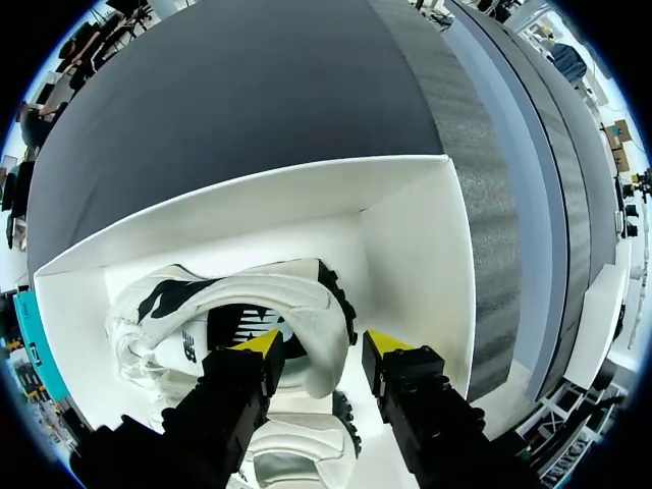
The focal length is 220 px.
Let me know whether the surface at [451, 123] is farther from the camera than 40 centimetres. No.
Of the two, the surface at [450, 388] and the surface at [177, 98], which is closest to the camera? the surface at [450, 388]
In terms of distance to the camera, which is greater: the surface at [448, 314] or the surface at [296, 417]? Looks like the surface at [296, 417].
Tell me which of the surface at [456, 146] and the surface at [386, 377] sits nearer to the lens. It looks like the surface at [386, 377] is nearer.
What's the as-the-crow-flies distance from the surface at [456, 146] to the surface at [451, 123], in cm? I get 3.4 centimetres.
